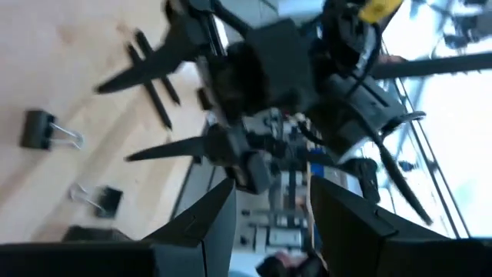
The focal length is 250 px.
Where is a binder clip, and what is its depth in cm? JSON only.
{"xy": [40, 126], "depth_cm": 20.8}
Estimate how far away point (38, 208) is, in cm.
20.9
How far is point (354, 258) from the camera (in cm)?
7.0
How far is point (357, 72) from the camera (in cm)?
22.3
